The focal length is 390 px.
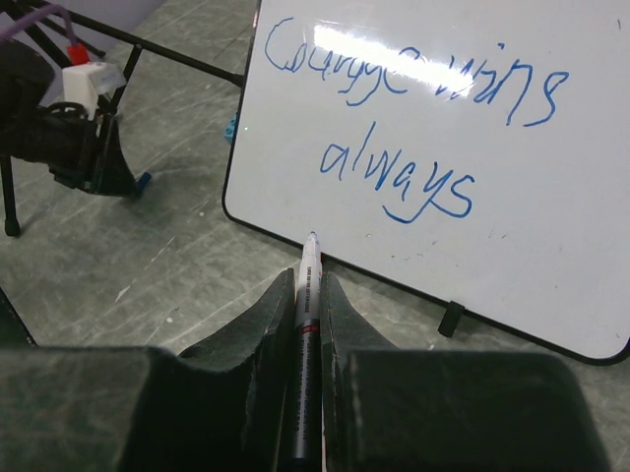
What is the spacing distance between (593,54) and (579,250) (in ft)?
0.464

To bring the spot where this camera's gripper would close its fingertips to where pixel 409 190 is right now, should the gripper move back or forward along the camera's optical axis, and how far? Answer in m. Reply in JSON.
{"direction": "forward", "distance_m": 0.202}

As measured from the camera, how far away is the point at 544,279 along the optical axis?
0.299 metres

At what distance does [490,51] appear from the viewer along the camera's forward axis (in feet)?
1.011

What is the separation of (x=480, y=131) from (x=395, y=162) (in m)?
0.077

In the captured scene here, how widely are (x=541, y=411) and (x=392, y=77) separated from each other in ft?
1.181

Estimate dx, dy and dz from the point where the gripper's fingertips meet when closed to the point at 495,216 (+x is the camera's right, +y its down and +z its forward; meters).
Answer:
(0.146, -0.033, 0.165)

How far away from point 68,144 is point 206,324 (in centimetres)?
26.2

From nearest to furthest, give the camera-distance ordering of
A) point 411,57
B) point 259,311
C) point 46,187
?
point 259,311, point 411,57, point 46,187

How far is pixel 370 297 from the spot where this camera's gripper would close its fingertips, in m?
0.256

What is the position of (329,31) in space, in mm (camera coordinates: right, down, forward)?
(7, -201, 383)

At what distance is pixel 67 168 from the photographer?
1.507ft

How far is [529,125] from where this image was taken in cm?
29.8

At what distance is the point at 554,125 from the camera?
288mm

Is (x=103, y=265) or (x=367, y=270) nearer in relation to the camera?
(x=367, y=270)

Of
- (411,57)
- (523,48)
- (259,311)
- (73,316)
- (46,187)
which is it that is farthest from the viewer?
(46,187)

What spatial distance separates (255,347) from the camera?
0.078m

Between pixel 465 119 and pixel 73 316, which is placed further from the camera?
pixel 73 316

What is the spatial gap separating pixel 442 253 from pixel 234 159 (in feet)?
0.863

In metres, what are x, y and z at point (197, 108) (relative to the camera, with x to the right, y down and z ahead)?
(-0.202, -0.203, 0.622)

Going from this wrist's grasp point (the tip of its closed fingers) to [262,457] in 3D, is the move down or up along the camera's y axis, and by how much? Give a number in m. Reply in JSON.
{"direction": "down", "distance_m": 0.028}

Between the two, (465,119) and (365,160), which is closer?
(465,119)

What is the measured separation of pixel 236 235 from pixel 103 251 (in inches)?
7.94

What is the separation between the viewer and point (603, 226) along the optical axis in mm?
277

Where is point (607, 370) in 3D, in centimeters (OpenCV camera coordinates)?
(23.3, 11.1, 31.3)

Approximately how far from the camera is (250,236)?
1.547ft

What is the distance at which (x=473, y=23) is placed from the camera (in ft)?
1.027
